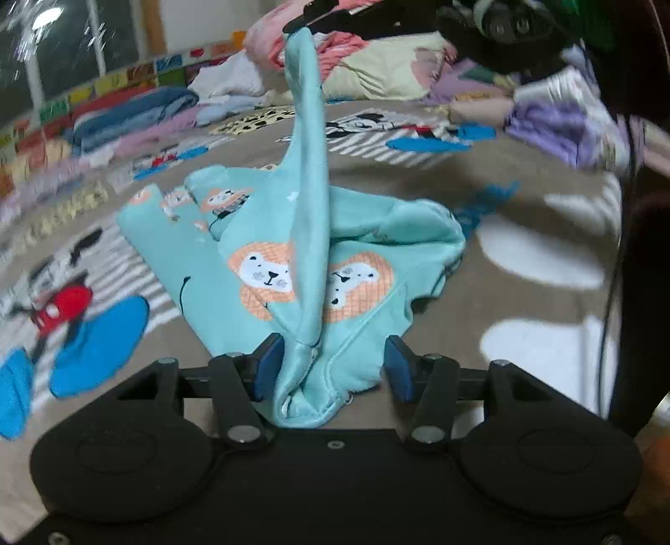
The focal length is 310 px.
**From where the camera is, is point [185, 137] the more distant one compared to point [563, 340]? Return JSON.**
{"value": true}

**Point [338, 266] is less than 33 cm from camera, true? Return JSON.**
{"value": true}

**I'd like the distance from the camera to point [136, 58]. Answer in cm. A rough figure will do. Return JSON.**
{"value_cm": 115}

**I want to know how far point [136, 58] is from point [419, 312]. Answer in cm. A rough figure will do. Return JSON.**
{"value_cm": 192}

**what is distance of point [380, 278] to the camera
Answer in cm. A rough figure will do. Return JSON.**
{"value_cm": 20}

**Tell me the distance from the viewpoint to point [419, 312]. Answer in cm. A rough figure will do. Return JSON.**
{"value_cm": 18}

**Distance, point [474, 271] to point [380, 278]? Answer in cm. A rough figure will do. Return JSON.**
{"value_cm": 7}

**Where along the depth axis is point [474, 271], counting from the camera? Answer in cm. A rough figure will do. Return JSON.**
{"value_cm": 21}

